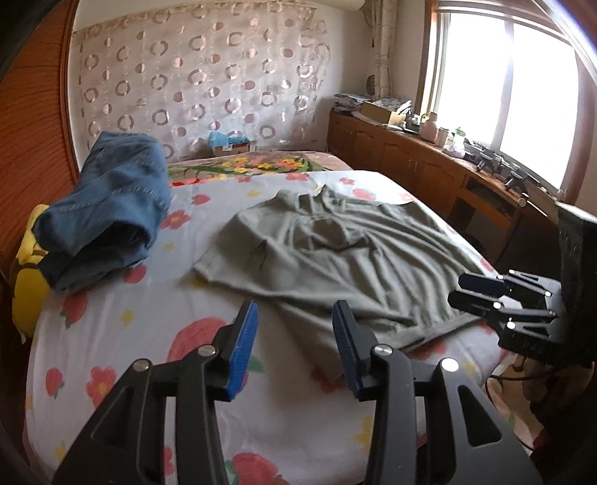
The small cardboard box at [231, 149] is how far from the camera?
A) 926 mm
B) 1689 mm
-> B
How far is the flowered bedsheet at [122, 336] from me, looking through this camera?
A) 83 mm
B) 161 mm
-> B
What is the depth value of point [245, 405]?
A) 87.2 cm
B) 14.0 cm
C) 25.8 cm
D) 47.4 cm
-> B
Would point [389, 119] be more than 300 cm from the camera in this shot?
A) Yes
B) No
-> B
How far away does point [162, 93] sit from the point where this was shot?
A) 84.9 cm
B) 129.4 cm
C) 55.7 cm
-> B
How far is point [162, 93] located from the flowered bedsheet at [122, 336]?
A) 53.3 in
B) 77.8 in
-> B
